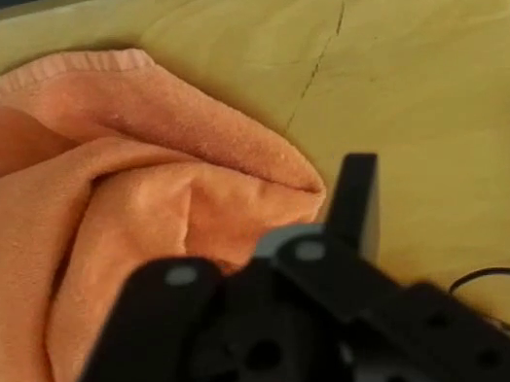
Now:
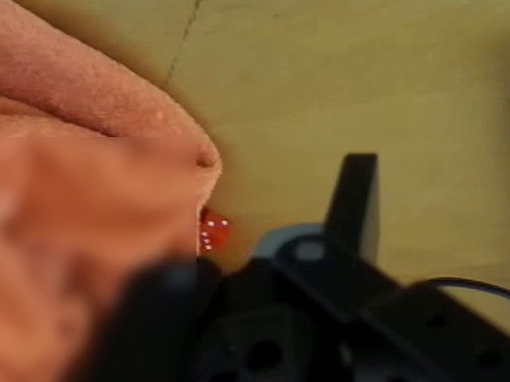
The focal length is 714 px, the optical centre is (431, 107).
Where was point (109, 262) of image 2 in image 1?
hidden
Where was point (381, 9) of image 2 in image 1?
[449, 72]
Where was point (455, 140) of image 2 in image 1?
[501, 164]
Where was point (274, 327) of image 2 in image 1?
on the gripper
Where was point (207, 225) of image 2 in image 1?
hidden
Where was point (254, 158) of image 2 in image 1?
hidden
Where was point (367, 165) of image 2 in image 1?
on the gripper
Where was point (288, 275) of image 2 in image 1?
on the gripper
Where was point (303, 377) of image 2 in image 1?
on the gripper
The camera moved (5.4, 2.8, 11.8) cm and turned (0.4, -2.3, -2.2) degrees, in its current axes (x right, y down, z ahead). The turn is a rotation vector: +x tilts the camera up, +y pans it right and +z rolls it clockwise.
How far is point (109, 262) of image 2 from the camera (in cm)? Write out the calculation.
Match in image 1: hidden, so can't triangulate
Estimated depth ≈ 34.8 cm
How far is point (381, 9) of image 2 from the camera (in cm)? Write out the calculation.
Match in image 1: (449, 72)
Lens distortion: small
With the camera's turn undone = (449, 72) rotated by (-0.4, 2.3, 2.2) degrees = (479, 78)
Disparity in x = 479 - 381 = 98 px
Pixels from centre = 479 - 431 = 48 px
Depth = (focal length · move right - pixels from centre · move ahead) / disparity = (714 · 5.4 - 48 · 11.8) / 98 = (3855.6 - 566.4) / 98 = 3289.2 / 98 = 33.6 cm
